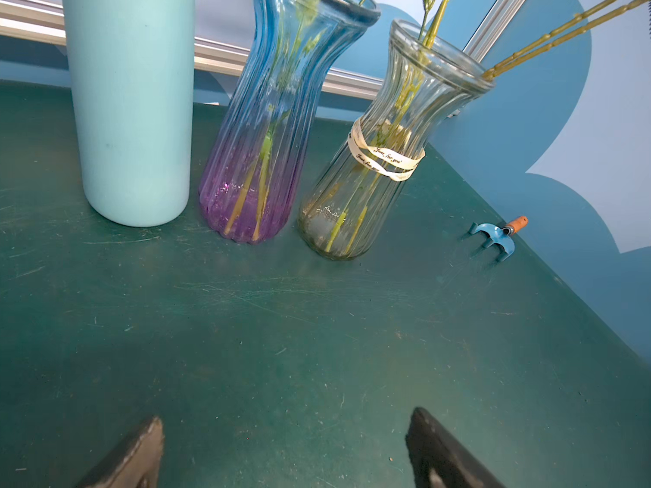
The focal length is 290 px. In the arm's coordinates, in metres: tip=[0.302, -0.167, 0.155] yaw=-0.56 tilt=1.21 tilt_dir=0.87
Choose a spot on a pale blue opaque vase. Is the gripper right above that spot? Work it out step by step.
Pale blue opaque vase: at (131, 105)
Spot straight below the gripper: (213, 465)
Gap right in the image ≈ -0.104 m
Gap up in the image ≈ 0.175 m
Image right, in the arm's axes = (cos(yaw), sin(yaw)) = (cos(-0.56), sin(-0.56)) = (0.847, -0.531)
Image up, in the arm's axes = (-sin(yaw), cos(yaw)) = (0.531, 0.847)
Move = gap right × image right + gap up × image up = -0.104 × (0.847, -0.531) + 0.175 × (0.531, 0.847) = (0.005, 0.203) m
New position = tip + move = (0.302, -0.167) + (0.005, 0.203) = (0.307, 0.036) m
Length of the move = √(0.005² + 0.203²) = 0.203 m
Lined up (within 0.02 m)? 0.203 ≥ 0.02, so no
